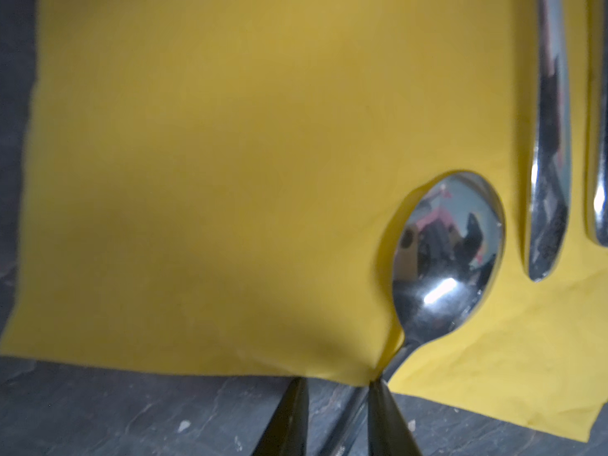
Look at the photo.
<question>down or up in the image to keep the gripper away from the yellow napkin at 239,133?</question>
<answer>down</answer>
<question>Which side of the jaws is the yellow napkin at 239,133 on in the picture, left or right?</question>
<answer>left</answer>
